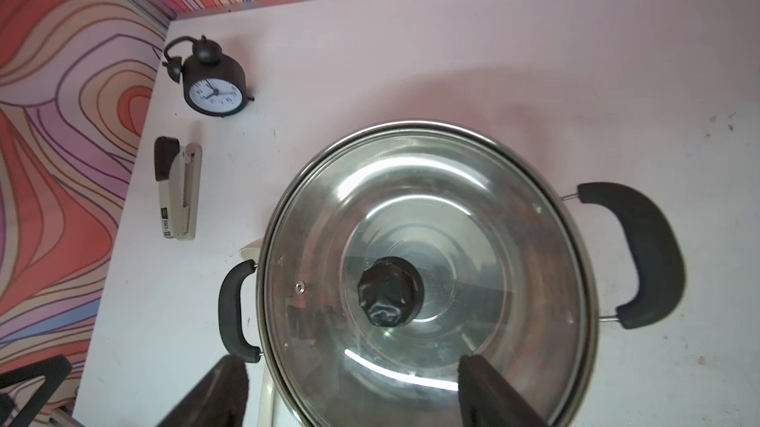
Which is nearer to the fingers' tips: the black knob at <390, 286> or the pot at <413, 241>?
the black knob
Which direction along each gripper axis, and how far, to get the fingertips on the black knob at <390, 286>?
0.018 m right, 0.038 m down, 0.084 m forward
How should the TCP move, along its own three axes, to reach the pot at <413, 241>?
0.060 m right, 0.100 m down, 0.231 m forward
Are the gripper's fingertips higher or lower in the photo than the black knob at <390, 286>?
lower
